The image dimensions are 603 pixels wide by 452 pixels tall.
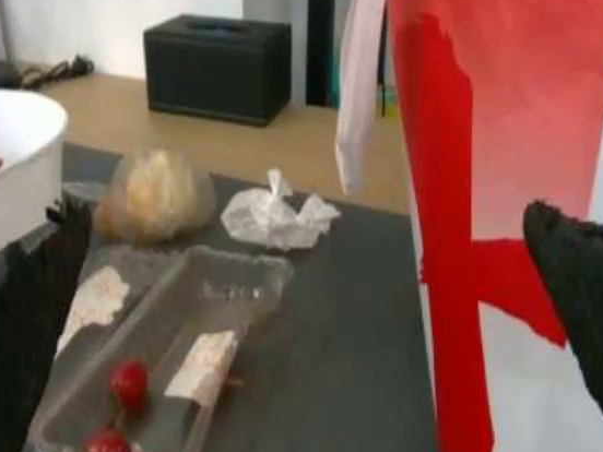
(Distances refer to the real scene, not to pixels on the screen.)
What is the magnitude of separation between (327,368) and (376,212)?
0.21 meters

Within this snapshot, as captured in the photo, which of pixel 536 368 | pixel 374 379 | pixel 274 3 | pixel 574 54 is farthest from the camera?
pixel 274 3

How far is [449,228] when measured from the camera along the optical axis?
0.814 feet

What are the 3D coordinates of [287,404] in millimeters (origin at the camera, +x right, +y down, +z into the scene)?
(-10, 92, 367)

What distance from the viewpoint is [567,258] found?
0.354 ft

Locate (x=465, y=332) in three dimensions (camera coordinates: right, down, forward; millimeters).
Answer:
(74, 36, 248)

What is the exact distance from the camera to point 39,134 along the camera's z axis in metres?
0.53

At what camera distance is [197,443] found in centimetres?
32.1

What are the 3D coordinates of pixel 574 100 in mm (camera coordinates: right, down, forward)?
(95, -33, 191)

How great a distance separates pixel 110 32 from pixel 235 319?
0.71 metres

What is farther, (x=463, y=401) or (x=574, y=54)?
(x=463, y=401)

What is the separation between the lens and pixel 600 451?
21.2cm

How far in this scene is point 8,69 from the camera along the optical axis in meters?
0.92

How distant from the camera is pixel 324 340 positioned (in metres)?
0.42

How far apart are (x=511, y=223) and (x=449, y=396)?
86 millimetres

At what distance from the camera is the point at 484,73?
0.22 metres

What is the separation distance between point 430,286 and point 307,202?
27.5 centimetres

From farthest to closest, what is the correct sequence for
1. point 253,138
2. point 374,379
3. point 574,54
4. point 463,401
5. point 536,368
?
point 253,138 → point 374,379 → point 463,401 → point 536,368 → point 574,54

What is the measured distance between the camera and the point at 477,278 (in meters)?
0.23

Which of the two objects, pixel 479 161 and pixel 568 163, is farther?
pixel 479 161

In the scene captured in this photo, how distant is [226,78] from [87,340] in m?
0.45

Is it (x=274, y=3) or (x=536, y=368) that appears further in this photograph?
(x=274, y=3)

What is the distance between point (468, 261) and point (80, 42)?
0.96 meters
